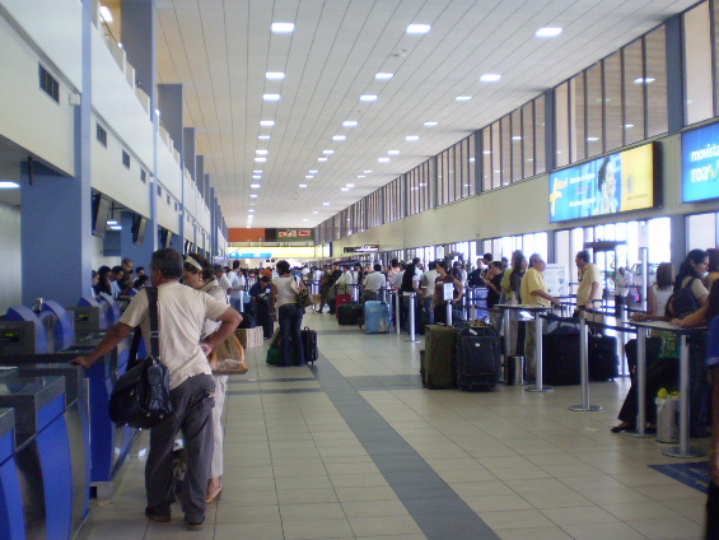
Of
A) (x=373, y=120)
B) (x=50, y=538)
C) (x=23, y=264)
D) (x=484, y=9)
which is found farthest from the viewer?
(x=373, y=120)

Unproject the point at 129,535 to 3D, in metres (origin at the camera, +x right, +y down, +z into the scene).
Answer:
(-1.29, 1.48, 4.52)

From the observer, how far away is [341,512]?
492 cm

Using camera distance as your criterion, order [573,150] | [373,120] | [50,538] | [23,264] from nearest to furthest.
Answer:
[50,538], [23,264], [573,150], [373,120]

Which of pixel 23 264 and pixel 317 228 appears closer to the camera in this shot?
pixel 23 264

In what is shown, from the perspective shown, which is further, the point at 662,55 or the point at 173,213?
the point at 173,213

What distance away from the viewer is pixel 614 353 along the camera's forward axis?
10085 millimetres

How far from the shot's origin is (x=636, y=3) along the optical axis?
12.7 m

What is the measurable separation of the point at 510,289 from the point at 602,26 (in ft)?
16.5

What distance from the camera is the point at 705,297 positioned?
758 centimetres

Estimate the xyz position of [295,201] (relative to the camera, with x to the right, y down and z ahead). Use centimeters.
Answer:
(-384, -410, 4882)

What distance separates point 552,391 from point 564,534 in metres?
5.17

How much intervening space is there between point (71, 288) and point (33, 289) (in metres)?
0.36

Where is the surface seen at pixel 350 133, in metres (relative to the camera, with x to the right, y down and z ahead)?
(-0.27, -4.11, 24.34)

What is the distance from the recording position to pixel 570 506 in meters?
4.99

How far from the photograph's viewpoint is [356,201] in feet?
164

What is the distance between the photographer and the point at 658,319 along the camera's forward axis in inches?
297

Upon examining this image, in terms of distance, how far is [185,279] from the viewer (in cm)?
573

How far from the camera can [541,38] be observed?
1463 cm

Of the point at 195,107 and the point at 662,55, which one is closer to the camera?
the point at 662,55

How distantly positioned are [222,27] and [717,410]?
39.3ft

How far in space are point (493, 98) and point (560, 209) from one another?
3573 mm

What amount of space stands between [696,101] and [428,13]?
4.54 metres
